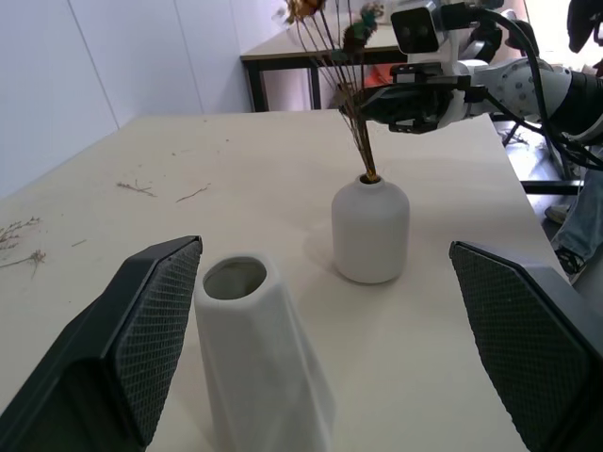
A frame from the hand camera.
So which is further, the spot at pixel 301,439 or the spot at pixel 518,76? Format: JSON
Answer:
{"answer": "spot at pixel 518,76"}
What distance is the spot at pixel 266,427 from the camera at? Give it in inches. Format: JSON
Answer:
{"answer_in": 7.3}
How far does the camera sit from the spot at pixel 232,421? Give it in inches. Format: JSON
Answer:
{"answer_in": 7.2}
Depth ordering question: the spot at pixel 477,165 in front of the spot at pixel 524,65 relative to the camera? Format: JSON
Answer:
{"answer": false}
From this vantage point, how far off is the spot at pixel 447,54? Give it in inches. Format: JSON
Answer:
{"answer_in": 12.9}
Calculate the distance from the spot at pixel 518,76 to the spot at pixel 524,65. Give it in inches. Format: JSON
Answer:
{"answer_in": 0.4}
